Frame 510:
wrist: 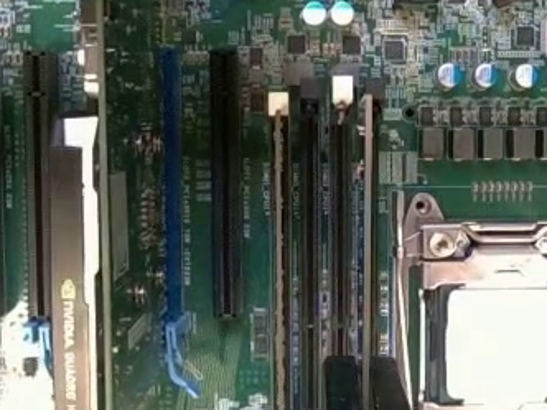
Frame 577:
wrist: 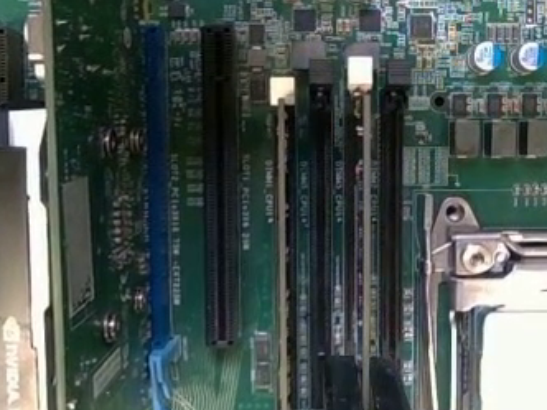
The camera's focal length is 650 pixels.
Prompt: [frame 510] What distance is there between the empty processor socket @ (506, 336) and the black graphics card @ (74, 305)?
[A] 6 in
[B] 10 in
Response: [A] 6 in

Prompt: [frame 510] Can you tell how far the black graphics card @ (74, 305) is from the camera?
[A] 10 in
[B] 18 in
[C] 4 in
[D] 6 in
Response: [D] 6 in

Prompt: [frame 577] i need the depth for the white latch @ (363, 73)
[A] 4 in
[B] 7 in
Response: [B] 7 in

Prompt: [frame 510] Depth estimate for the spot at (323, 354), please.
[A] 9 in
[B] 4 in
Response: [A] 9 in

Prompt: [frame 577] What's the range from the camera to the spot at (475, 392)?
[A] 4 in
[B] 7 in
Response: [B] 7 in

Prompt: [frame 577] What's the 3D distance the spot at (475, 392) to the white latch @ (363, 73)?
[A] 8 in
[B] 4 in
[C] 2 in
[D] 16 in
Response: [B] 4 in

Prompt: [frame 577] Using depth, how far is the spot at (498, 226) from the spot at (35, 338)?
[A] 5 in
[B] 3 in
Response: [A] 5 in

